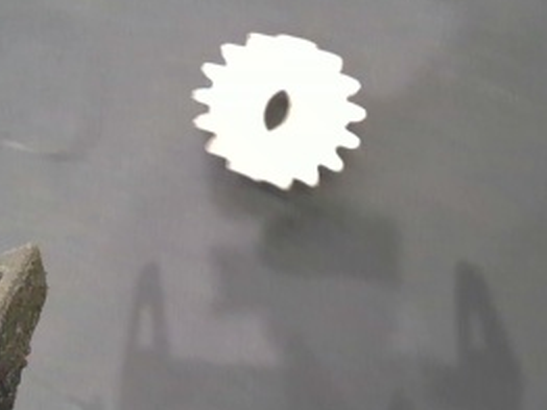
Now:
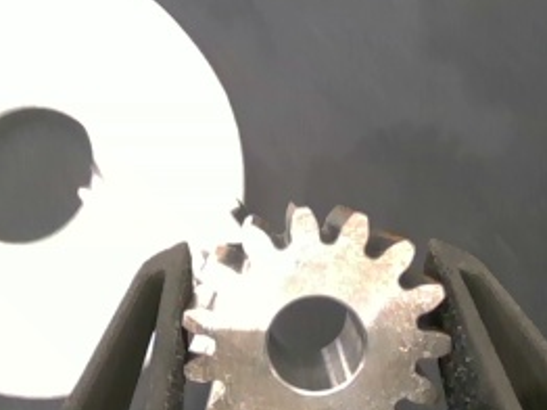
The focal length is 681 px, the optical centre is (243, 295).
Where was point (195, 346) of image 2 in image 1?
on the gripper
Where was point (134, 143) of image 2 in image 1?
out of view
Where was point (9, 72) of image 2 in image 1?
out of view
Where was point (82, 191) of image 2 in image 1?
out of view
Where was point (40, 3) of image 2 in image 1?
out of view
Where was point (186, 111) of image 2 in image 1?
out of view
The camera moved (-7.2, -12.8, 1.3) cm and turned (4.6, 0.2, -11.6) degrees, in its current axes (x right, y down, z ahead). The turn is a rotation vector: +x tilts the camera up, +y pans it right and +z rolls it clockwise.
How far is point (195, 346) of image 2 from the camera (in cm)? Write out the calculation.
In image 1: it moves with the camera, so can't triangulate
Depth by eye ≈ 10.5 cm
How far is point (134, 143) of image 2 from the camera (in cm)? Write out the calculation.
In image 1: out of view, so can't triangulate
Depth by eye ≈ 21.8 cm
